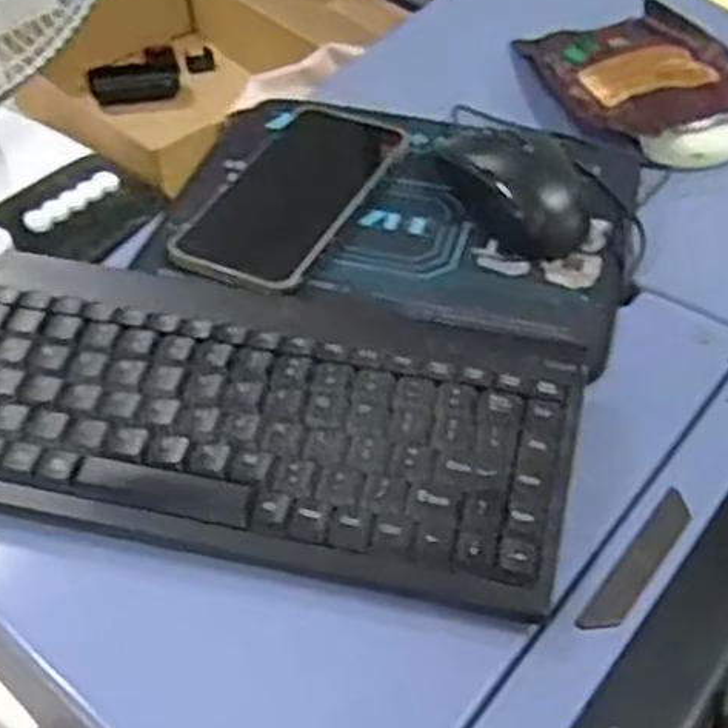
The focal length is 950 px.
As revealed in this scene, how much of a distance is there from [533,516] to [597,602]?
4.4 cm

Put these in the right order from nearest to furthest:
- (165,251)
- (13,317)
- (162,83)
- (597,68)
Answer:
(13,317) < (165,251) < (597,68) < (162,83)

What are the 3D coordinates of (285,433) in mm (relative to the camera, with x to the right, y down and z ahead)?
(-34, 31, 414)

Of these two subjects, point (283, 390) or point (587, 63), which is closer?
point (283, 390)

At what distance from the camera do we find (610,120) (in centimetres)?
65.2

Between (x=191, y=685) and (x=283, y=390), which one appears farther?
(x=283, y=390)

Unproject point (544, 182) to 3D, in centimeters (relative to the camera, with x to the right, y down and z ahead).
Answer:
(9.8, -9.5, 54.1)

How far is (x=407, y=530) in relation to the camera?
38.0 cm

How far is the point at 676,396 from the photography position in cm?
46.7

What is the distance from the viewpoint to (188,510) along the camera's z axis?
38.9 cm

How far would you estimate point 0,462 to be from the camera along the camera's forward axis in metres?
0.405

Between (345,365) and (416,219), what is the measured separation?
146 mm

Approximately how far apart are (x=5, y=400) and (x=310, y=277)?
0.173 metres

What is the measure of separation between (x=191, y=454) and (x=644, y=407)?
8.53 inches

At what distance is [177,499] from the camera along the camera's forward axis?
39.3cm

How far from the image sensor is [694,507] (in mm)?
415

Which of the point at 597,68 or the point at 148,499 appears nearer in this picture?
the point at 148,499

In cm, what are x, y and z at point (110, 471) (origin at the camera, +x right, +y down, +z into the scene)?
(-10.8, 4.7, 40.2)

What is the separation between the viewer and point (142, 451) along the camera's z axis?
0.409m

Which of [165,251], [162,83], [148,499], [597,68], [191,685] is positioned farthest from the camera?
[162,83]

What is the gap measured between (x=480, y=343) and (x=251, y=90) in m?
0.624

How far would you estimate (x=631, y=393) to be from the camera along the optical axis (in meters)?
0.468

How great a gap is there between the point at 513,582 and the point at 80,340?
0.754 feet
